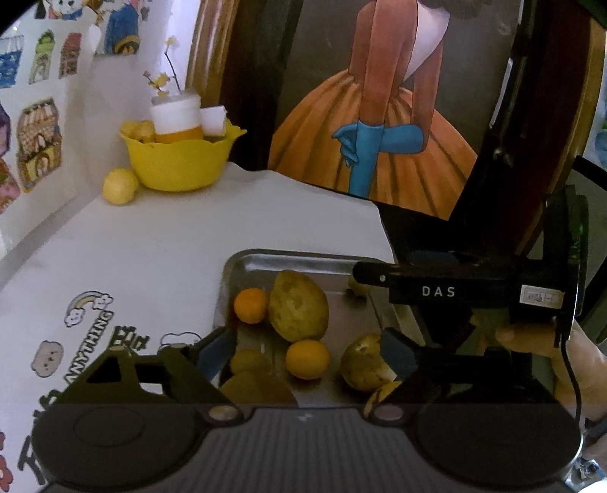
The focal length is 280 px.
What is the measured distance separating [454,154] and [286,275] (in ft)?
2.362

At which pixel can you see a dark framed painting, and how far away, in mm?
(379, 114), 656 mm

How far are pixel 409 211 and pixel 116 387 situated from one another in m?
0.875

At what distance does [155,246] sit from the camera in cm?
30.7

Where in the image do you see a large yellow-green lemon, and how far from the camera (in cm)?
[299,305], 22.3 cm

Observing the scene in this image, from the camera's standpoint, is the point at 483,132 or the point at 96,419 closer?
the point at 96,419

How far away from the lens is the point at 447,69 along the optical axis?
1.821ft

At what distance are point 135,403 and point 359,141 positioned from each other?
0.769 meters

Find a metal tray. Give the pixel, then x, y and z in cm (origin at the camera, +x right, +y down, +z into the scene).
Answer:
(288, 262), at (-1.9, -0.1, 32.5)

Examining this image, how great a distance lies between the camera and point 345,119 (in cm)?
67.3

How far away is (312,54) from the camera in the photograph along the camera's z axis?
568 millimetres

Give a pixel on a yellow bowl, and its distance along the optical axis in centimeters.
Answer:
(182, 161), 36.1 centimeters

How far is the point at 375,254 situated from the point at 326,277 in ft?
0.363

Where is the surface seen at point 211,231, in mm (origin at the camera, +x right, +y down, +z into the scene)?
(-124, -41, 357)

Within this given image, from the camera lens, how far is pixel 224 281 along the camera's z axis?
10.87 inches

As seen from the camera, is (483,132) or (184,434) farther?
(483,132)

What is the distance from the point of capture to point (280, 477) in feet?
0.130

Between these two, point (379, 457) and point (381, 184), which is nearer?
point (379, 457)

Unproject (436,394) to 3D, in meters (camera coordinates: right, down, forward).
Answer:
(0.036, 0.036, 0.065)

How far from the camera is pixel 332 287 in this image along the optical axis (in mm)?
315

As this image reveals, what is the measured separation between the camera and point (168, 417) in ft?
0.174

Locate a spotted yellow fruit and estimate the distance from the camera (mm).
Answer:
[362, 366], 198 mm
